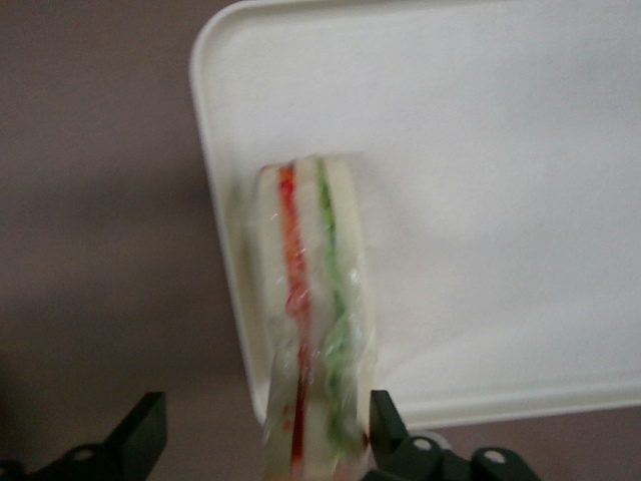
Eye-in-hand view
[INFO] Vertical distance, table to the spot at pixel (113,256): 0 centimetres.
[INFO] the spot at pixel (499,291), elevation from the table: 0 centimetres.
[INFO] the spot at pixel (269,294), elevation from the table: 8 centimetres.
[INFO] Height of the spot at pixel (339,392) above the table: 10 centimetres.
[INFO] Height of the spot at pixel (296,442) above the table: 11 centimetres.
